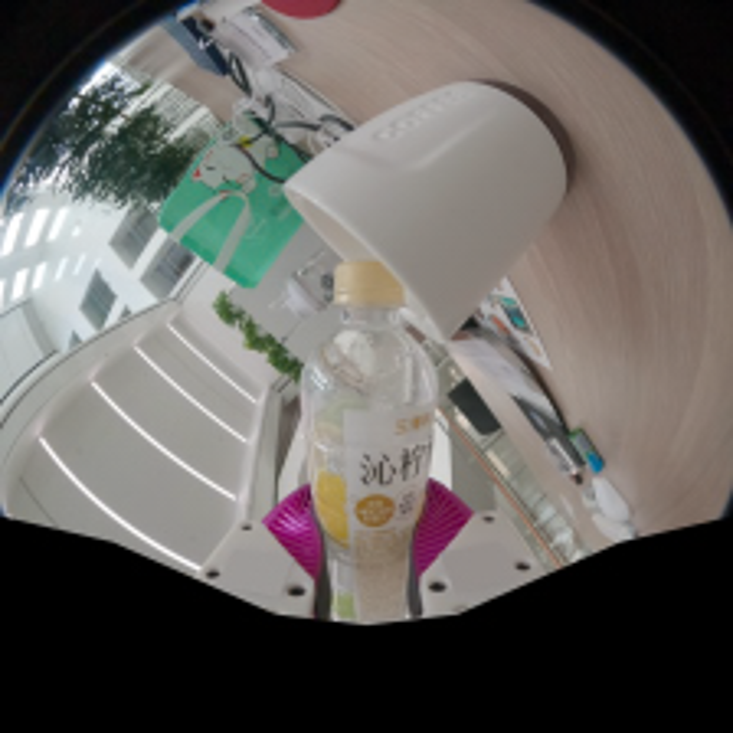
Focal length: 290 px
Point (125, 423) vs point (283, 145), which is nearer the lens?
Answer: point (283, 145)
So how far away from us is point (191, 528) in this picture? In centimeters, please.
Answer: 418.8
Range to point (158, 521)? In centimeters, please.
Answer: 364.9
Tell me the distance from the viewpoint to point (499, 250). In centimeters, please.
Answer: 8.6
